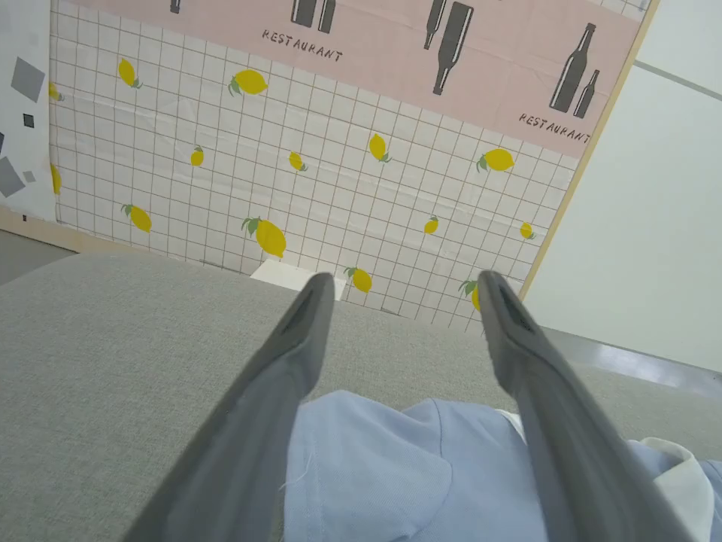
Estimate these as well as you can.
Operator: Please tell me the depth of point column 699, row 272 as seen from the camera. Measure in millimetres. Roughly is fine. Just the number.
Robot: 1063
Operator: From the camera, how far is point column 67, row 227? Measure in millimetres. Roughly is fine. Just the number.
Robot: 1047
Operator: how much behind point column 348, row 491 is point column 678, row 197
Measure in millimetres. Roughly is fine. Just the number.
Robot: 763
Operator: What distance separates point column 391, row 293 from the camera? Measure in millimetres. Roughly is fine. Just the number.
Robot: 1008
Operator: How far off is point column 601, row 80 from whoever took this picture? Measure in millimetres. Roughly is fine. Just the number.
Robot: 739
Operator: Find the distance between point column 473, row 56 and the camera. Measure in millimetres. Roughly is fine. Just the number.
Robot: 747
